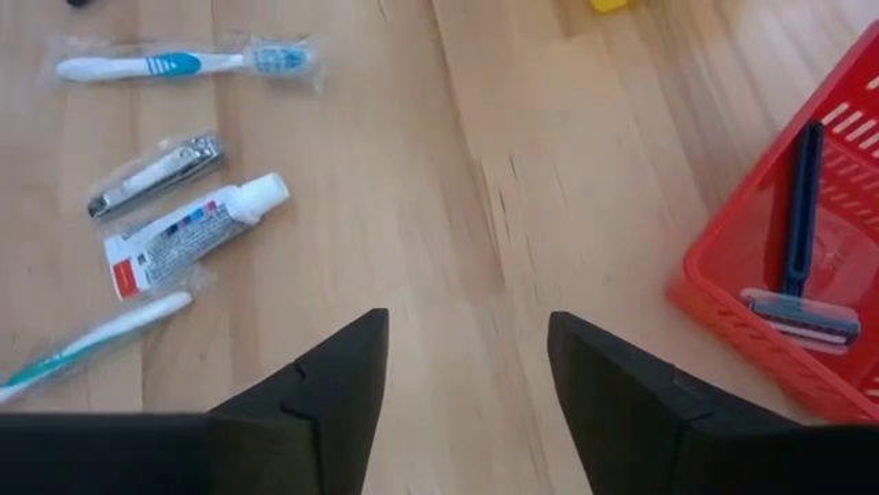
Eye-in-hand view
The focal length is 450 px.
real length of the white toothpaste tube seen at x=151, y=252 - 10.2 centimetres
width (the white toothpaste tube seen at x=151, y=252) - 2.6 centimetres
